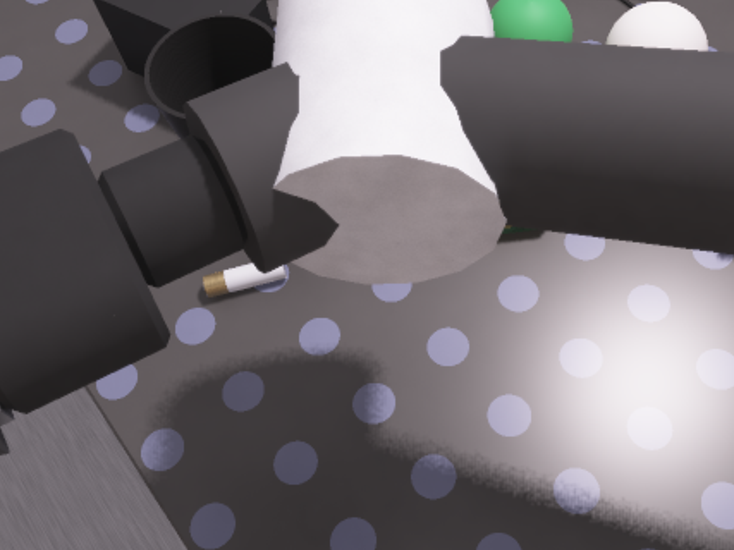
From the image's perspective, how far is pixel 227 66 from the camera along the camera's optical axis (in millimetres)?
583

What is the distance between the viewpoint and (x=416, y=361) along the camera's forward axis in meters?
0.55

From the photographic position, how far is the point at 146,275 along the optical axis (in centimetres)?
33.4

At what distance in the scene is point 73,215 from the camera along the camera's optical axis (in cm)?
31.9

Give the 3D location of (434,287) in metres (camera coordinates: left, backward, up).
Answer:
(-0.042, -0.567, -0.008)

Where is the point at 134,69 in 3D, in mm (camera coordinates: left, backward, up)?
(170, -676, 151)

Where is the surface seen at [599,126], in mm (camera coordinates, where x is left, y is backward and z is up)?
(-79, -304, 50)

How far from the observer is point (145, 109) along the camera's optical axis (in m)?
0.66

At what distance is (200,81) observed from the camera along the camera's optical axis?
584 millimetres

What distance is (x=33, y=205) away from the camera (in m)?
0.32

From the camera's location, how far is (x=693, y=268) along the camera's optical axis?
55.2 centimetres

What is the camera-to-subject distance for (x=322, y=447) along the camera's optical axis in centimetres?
52.7
